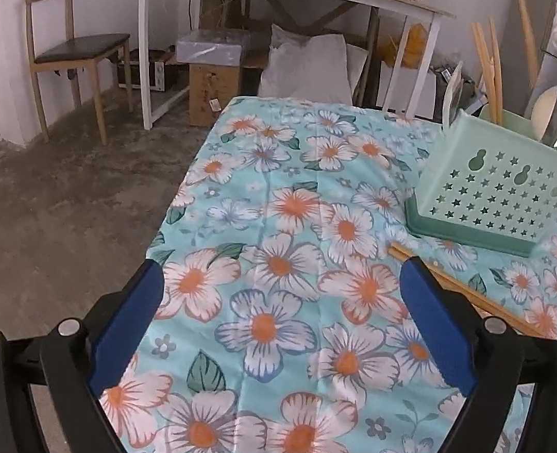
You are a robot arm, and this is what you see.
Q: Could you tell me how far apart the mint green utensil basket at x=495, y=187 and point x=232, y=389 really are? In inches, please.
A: about 11.5 inches
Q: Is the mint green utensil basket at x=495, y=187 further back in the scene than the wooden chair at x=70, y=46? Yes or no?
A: no
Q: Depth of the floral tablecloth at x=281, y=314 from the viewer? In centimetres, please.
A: about 22.3 centimetres
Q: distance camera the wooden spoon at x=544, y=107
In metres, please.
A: about 0.195 metres
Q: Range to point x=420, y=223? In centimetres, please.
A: about 31.5 centimetres
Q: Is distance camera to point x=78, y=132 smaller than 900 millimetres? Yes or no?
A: no
